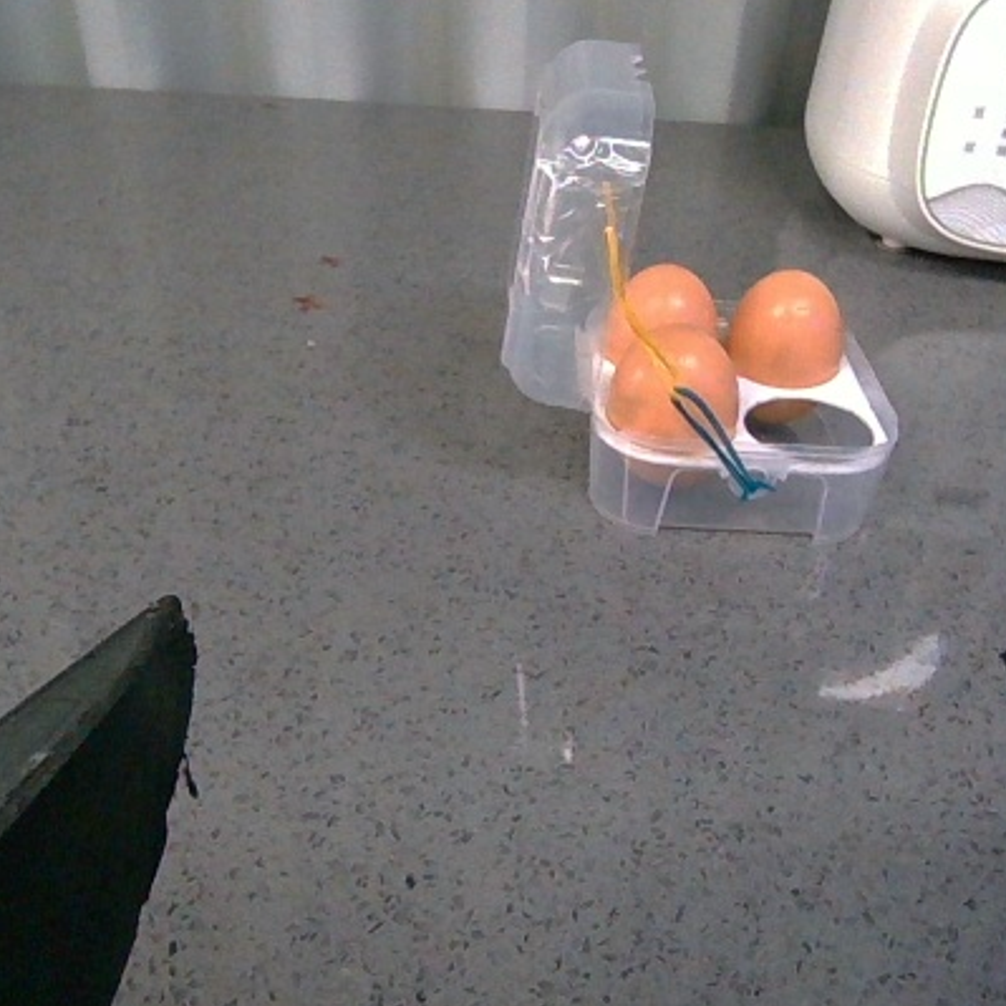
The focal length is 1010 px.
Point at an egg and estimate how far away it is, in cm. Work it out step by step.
Location: (785, 339)
Edge pixels: (786, 271), (786, 387)
Size in the image = 387 - 271 = 116 px
Real size ≈ 4.3 cm
Distance from the camera = focal length × real size / size in the image = 1010 × 4.3 / 116 = 37.4 cm
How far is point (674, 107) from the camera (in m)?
0.749
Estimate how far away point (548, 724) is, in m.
0.262
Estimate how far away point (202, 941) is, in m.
0.208
